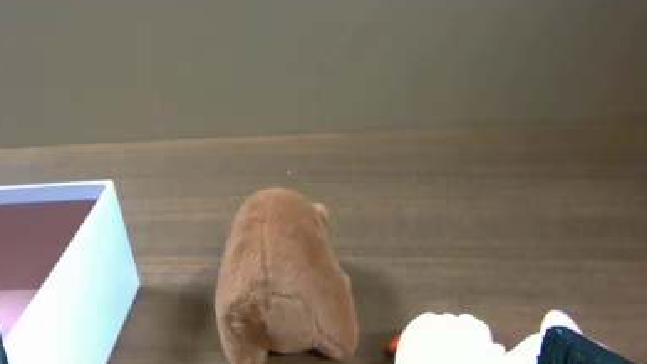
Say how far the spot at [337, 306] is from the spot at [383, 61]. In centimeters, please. Approximately 34.7 centimeters.
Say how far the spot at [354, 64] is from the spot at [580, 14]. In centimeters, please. Approximately 23.5 centimeters.
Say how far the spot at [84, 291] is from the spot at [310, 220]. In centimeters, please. Approximately 13.8 centimeters.
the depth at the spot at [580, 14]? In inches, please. The spot at [580, 14] sits about 22.3 inches away.
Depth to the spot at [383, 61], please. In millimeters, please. It's 594 millimeters away.
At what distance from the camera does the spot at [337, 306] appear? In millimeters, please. Roughly 318 millimeters from the viewpoint.
